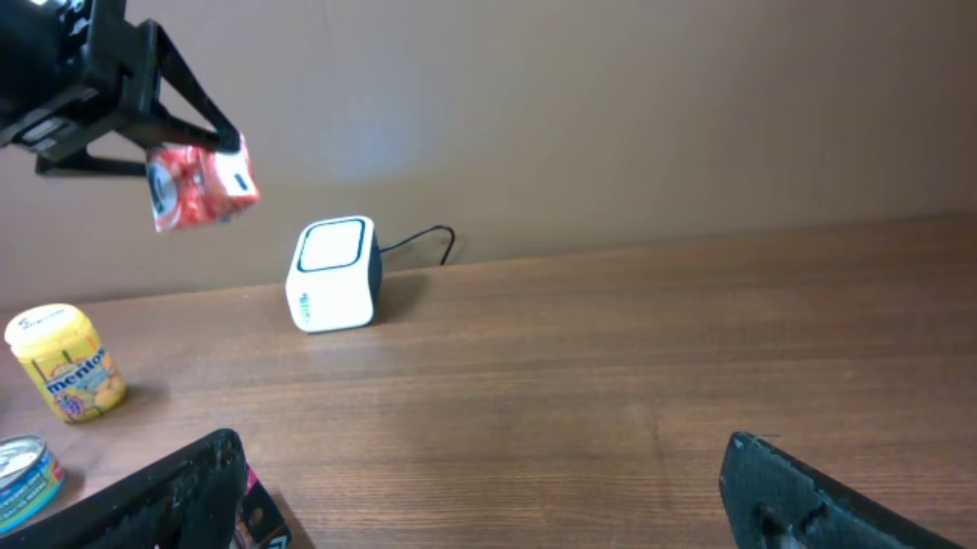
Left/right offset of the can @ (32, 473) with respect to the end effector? left 12.8 inches
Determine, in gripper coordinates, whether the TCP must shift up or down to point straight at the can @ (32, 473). down
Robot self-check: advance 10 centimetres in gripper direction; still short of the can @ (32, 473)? yes
